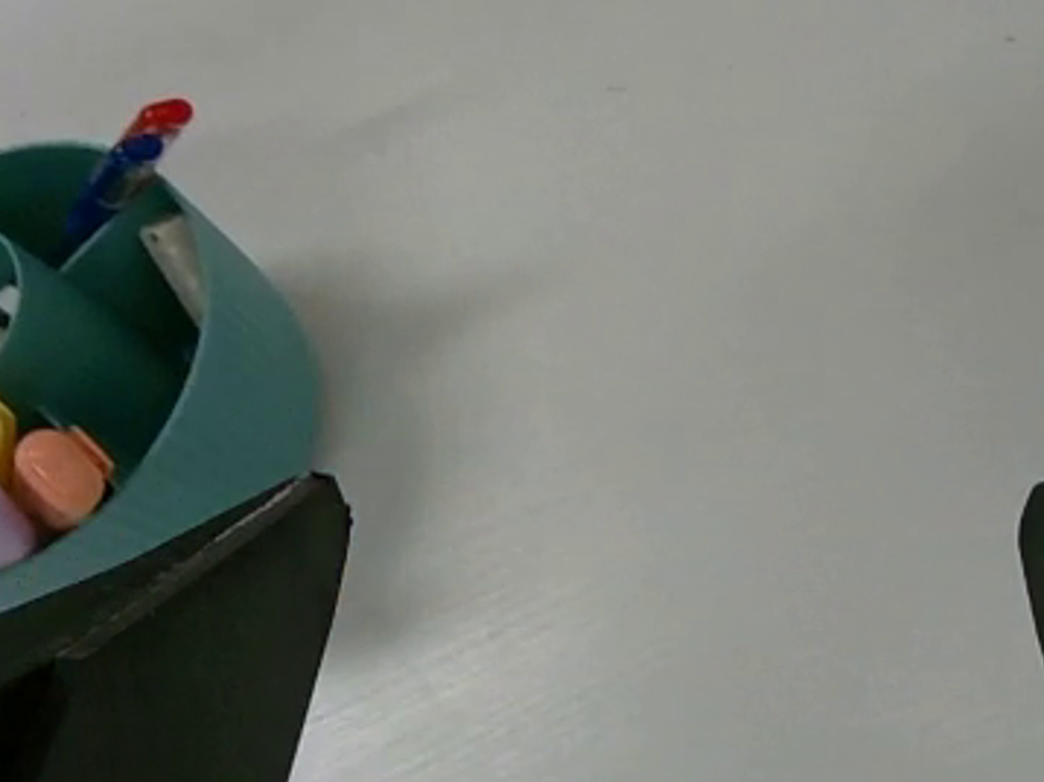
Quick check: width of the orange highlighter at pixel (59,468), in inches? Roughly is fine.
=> 1 inch
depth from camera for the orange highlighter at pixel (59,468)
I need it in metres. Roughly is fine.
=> 0.29 metres
